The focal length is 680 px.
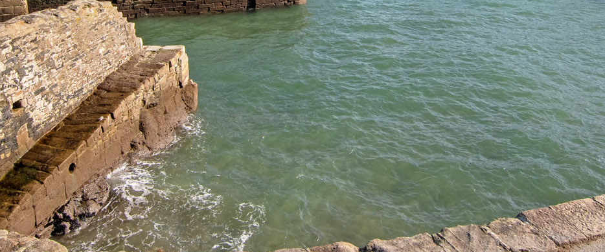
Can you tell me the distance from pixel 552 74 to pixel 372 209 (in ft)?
27.3

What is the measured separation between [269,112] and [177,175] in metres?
3.22

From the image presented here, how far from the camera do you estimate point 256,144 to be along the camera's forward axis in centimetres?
1236

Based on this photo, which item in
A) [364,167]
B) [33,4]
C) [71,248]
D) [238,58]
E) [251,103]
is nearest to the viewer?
[71,248]

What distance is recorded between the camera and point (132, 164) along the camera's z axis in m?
11.4

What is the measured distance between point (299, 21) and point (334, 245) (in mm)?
17176

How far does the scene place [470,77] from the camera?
16024 millimetres

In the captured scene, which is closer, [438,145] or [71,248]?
[71,248]

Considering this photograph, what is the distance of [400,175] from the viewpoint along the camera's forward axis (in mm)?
11199

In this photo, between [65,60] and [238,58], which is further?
[238,58]

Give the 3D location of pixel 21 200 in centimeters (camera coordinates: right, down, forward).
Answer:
(-361, 95, 888)

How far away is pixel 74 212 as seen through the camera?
9.77 metres

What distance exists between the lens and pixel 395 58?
17.7 m

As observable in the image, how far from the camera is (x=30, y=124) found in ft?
32.4

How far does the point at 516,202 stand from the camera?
10.3m

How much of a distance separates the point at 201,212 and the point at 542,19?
16.1 m

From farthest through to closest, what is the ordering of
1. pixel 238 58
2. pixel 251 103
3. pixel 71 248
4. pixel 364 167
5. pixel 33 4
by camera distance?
pixel 33 4
pixel 238 58
pixel 251 103
pixel 364 167
pixel 71 248

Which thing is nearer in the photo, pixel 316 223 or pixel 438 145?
pixel 316 223

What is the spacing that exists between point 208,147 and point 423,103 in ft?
15.8

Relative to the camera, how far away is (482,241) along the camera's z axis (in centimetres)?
601

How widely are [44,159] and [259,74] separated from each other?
24.4 ft

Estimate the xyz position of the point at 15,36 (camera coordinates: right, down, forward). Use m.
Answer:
(-3.95, -1.24, 9.34)

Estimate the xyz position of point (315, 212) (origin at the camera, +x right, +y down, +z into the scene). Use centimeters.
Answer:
(20, 127, 1007)
